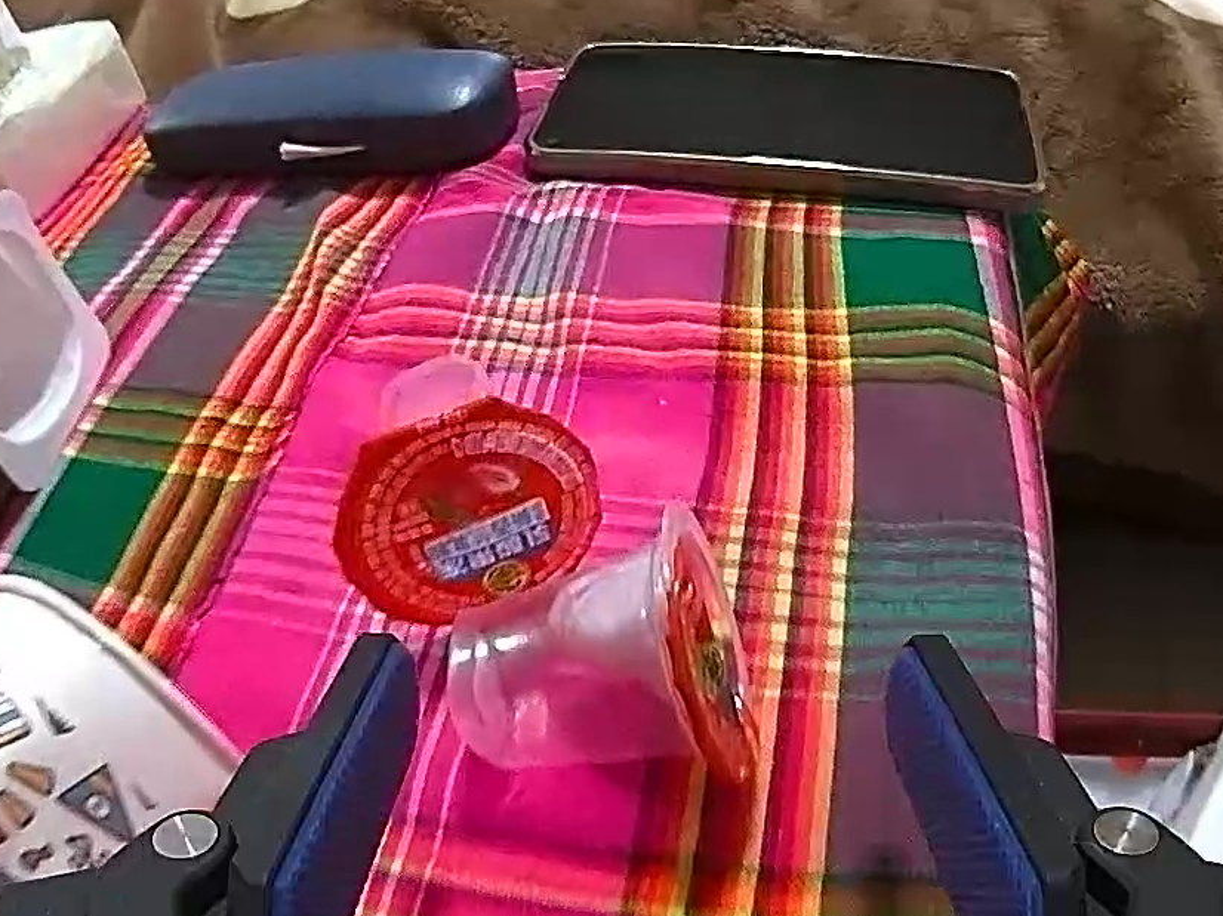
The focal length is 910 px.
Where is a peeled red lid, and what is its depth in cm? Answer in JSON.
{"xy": [474, 514], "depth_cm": 15.1}
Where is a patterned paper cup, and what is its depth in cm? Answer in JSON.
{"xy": [45, 751], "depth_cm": 11.9}
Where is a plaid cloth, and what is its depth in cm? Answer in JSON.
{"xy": [815, 366], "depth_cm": 20.3}
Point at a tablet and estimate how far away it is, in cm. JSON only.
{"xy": [785, 122], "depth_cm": 26.6}
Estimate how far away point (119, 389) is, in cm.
22.3
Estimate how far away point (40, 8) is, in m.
0.522
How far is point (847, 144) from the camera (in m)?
0.256
